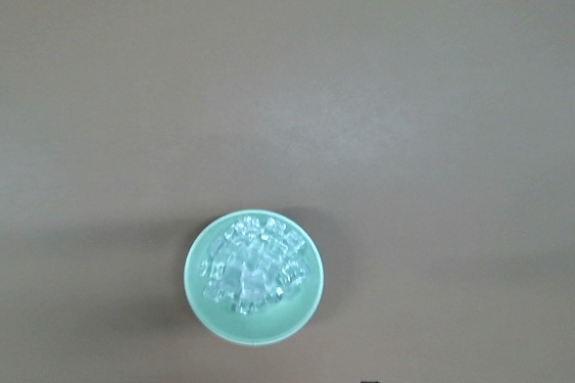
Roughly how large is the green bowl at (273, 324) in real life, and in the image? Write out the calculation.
Real size ≈ 13.5 cm
Edges: (192, 308), (315, 246)
Apparent size = √((315 - 192)² + (308 - 246)²) = 138 px
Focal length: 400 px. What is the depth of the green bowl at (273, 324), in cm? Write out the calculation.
Distance from the camera = focal length × real size / apparent size = 400 × 13.5 / 138 = 39.1 cm
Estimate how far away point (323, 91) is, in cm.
39.8
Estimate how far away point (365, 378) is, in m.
0.457
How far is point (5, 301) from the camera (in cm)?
43.9
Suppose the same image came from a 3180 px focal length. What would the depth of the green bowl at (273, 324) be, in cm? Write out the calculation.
Distance from the camera = focal length × real size / apparent size = 3180 × 13.5 / 138 = 311.1 cm
